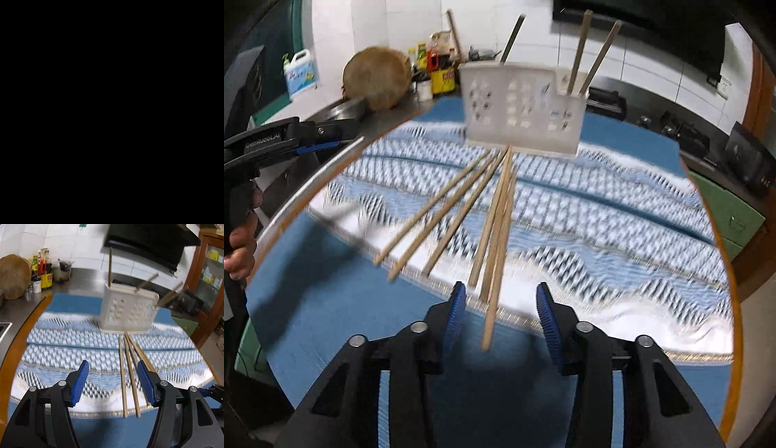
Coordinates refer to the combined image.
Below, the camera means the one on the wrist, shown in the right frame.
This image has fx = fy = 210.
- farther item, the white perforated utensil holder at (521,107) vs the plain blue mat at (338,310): The white perforated utensil holder.
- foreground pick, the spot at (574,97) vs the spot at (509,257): The spot at (509,257).
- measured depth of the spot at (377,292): 0.176 m.
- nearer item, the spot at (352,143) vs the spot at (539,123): The spot at (539,123).
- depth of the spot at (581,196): 0.254 m.
